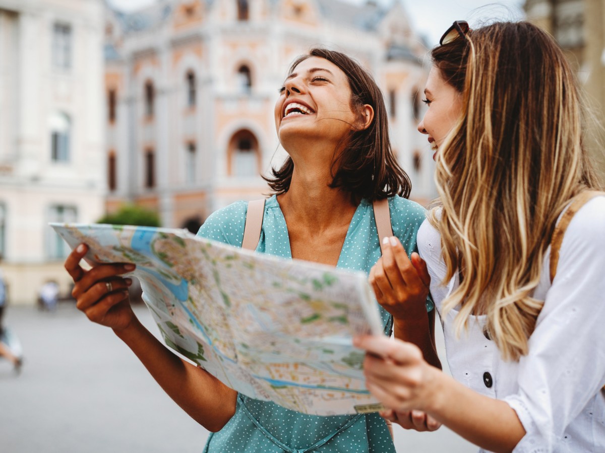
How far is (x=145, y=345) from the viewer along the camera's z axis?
5.82 ft

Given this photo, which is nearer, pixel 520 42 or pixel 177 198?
pixel 520 42

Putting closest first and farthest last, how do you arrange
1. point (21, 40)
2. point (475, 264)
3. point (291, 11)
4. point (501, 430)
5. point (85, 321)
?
point (501, 430), point (475, 264), point (85, 321), point (21, 40), point (291, 11)

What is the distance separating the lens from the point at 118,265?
5.10 ft

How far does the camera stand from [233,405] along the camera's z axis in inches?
77.2

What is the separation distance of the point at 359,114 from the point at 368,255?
60 cm

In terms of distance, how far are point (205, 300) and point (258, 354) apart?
0.19 metres

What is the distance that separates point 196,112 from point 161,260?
26.8 m

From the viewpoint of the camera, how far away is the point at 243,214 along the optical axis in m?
2.15

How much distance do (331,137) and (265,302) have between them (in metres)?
1.10

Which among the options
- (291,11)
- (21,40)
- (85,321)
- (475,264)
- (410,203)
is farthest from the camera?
(291,11)

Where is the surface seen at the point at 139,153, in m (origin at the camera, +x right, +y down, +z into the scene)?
(-8.12, -3.64, 29.61)

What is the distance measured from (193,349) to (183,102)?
27302 millimetres

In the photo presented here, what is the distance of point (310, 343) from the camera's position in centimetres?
124

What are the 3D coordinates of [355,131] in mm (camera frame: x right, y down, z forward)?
(204, -367, 2291)

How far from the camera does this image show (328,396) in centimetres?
139

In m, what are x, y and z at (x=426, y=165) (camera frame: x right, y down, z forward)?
(6.61, -3.27, 31.64)

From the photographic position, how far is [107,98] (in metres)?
30.7

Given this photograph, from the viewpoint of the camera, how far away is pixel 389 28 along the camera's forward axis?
32.6 metres

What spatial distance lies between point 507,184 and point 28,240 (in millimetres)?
23912

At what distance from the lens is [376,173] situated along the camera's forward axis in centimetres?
227

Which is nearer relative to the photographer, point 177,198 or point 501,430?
point 501,430

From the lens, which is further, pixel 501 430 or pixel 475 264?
pixel 475 264
